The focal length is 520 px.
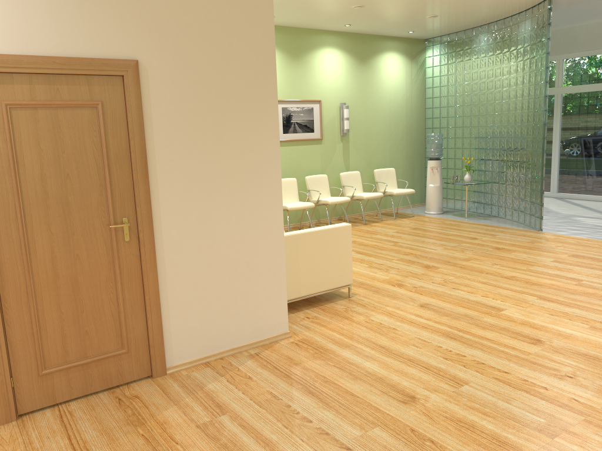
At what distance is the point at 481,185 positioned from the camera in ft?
31.5

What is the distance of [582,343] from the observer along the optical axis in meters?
3.89

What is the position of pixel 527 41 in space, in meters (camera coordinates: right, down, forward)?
(3.52, -2.85, 8.09)

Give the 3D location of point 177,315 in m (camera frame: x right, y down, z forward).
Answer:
(-0.86, 0.63, 3.65)

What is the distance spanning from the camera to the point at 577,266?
5.92 m

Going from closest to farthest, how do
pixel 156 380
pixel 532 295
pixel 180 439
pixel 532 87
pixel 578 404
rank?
pixel 180 439
pixel 578 404
pixel 156 380
pixel 532 295
pixel 532 87

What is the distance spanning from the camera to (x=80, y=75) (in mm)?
3112

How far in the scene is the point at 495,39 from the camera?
29.2 feet

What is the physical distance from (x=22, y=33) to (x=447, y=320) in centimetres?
371

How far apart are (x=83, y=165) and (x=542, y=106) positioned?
6.76 metres

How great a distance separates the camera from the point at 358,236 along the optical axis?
8.10 m

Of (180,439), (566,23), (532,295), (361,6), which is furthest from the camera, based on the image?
(566,23)

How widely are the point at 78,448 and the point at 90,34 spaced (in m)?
2.36

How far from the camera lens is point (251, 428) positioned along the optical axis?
2.94 m

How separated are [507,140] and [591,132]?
9.91 ft

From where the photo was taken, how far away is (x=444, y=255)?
22.0 feet

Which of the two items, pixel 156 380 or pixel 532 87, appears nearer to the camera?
pixel 156 380

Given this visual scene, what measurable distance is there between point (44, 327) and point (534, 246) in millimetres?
6015

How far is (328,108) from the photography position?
925cm

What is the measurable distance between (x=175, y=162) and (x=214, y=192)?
35cm

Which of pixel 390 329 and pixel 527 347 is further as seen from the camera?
pixel 390 329

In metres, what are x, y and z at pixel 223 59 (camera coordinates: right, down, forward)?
(-0.54, -1.15, 3.61)

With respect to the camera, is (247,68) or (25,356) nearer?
(25,356)
